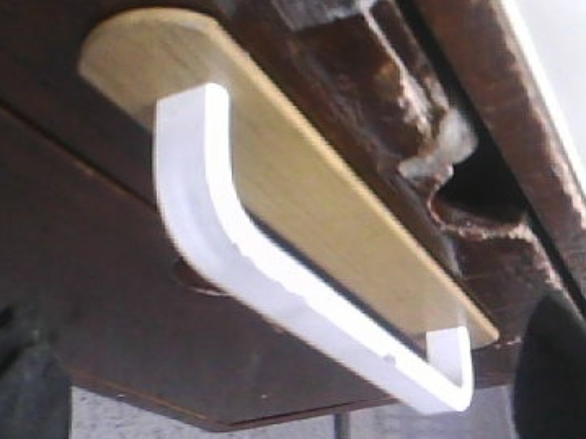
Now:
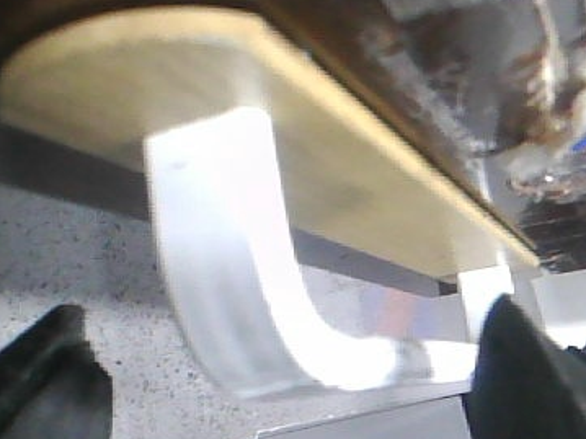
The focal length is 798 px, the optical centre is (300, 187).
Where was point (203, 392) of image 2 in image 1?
out of view
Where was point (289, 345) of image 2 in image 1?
moved
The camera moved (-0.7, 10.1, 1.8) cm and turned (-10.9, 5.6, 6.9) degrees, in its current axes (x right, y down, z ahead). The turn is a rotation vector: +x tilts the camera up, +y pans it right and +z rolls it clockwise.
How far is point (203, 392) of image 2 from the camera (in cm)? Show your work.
In image 1: out of view, so can't triangulate
Estimated depth: about 34.3 cm
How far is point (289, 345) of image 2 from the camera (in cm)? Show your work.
In image 1: it moved, so can't triangulate
Estimated depth: about 8.7 cm
